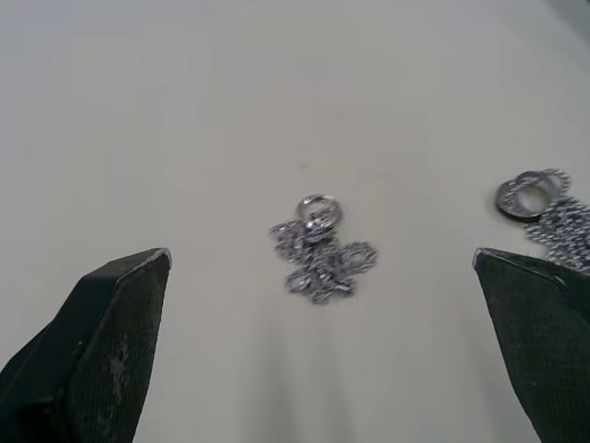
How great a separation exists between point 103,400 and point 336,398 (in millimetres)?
109

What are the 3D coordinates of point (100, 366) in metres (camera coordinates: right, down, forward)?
(-0.028, 0.021, 0.063)

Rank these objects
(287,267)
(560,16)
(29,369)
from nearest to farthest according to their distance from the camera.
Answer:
(29,369) < (287,267) < (560,16)

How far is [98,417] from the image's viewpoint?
0.062m

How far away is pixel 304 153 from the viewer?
22.2 centimetres

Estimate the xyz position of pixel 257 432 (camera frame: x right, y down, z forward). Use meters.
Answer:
(-0.013, 0.072, 0.151)

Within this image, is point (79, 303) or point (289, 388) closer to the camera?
point (79, 303)

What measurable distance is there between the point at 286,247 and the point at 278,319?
0.108 ft

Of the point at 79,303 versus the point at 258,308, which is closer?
the point at 79,303

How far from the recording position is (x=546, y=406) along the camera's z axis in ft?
0.246

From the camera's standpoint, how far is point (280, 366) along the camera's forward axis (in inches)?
6.46

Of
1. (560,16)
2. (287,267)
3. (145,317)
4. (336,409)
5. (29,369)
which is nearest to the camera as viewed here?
(29,369)

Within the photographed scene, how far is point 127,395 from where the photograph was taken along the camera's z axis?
0.236 feet

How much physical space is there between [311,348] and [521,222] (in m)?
0.105

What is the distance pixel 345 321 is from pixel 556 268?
0.102 meters

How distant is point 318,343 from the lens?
16.8 centimetres

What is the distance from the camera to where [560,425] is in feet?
0.235

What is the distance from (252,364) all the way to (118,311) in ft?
0.339

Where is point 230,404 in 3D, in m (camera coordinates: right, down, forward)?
(-0.023, 0.065, 0.156)

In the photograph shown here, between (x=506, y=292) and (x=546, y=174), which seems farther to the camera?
(x=546, y=174)

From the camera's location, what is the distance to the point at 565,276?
0.075m

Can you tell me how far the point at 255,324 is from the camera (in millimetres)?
174
